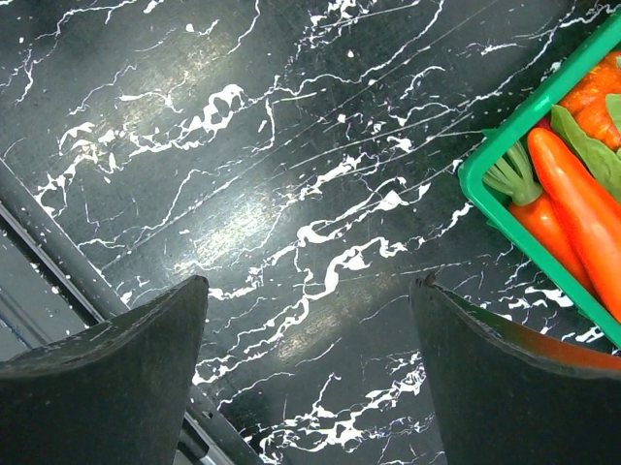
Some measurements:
Euclidean distance, fingertips → the green tray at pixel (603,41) (centimeters)? Leave out the unit. Answer: 24.9
In this wrist-cam shot, is the orange vegetable at pixel (587,212) on the left or the right side of the fingers? Answer: right
Give me the depth of the orange vegetable at pixel (587,212). Answer in centimeters. Leave out the unit. Answer: 25.6
